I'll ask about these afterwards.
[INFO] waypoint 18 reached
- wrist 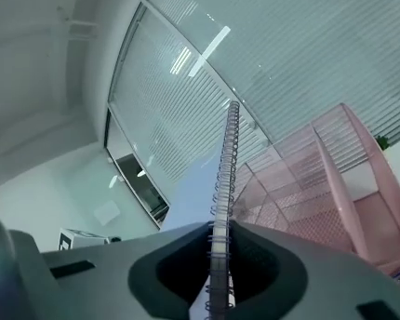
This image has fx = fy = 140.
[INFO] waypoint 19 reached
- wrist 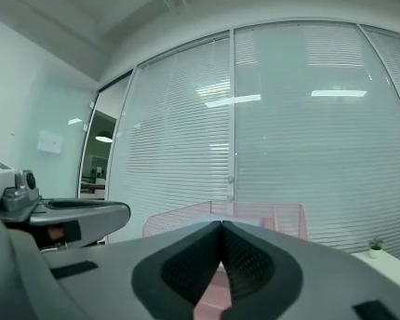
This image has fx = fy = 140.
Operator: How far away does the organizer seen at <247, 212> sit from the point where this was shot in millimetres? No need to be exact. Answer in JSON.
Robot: {"value_mm": 444}
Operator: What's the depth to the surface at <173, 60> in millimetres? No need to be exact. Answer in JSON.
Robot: {"value_mm": 1151}
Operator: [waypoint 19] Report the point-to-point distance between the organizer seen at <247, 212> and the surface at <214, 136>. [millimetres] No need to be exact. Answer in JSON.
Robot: {"value_mm": 481}
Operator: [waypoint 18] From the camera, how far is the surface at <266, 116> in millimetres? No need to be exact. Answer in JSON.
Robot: {"value_mm": 509}
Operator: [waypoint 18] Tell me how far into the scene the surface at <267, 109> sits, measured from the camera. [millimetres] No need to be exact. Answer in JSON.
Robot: {"value_mm": 495}
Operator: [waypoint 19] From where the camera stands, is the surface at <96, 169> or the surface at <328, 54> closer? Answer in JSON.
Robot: {"value": "surface at <328, 54>"}
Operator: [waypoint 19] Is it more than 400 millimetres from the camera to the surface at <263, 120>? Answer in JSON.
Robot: {"value": true}
